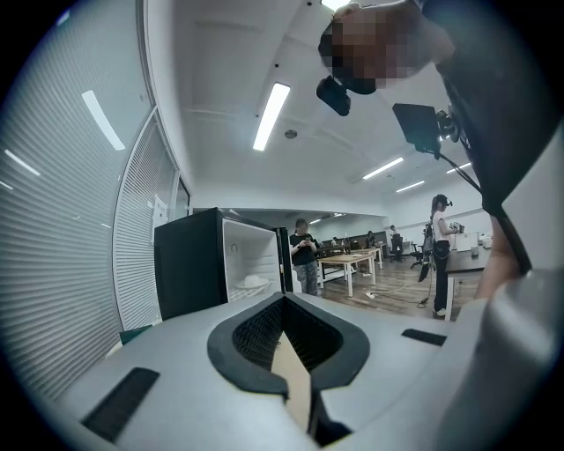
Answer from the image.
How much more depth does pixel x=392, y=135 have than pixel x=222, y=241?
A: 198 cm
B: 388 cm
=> A
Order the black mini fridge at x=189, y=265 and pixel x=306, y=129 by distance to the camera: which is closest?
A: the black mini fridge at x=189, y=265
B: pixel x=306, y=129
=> A
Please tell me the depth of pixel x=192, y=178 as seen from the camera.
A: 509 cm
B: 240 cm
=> B
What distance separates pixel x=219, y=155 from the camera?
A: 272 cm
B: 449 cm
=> A
